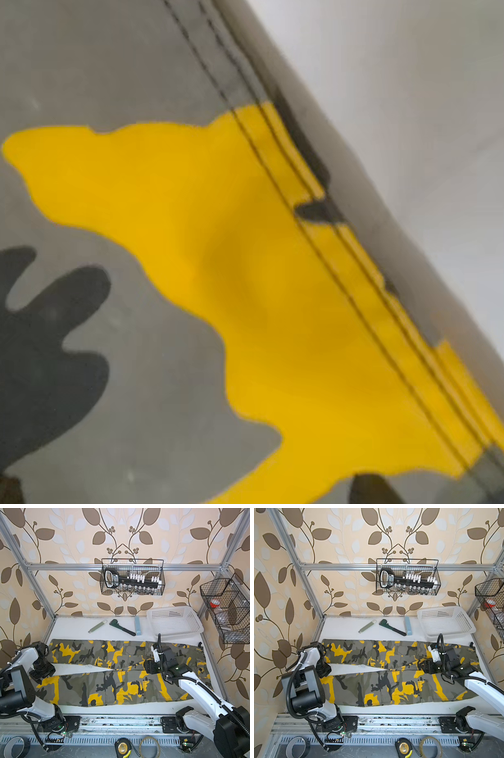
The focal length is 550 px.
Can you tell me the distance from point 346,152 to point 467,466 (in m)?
0.082

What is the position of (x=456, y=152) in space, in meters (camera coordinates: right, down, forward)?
(0.041, -0.020, 0.118)

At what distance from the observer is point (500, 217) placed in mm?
123

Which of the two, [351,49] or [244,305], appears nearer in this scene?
[351,49]

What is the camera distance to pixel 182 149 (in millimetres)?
123

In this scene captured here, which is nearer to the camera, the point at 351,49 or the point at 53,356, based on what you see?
the point at 351,49

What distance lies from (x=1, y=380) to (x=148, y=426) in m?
0.043

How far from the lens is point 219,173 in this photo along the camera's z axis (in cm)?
12.4

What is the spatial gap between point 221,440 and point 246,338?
3.3 centimetres

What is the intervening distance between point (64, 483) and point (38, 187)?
0.298 ft

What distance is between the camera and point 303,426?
15.1cm

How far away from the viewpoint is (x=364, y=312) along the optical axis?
0.135 m

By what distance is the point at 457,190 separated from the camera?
0.121 meters

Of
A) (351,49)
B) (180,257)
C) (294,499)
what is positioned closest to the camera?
(351,49)

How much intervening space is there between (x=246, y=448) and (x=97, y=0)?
115 millimetres

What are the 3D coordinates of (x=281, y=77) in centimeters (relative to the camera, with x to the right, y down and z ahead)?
(0.6, -3.5, 11.5)

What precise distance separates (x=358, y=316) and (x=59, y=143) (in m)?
0.081

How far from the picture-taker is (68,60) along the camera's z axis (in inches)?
4.61

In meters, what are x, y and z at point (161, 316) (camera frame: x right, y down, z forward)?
(-0.024, 0.015, 0.143)

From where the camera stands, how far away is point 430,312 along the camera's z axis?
0.134m

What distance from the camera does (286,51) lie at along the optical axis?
0.113 metres

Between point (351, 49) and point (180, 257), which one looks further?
point (180, 257)

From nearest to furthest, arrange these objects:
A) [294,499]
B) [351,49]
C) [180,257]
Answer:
[351,49] < [180,257] < [294,499]
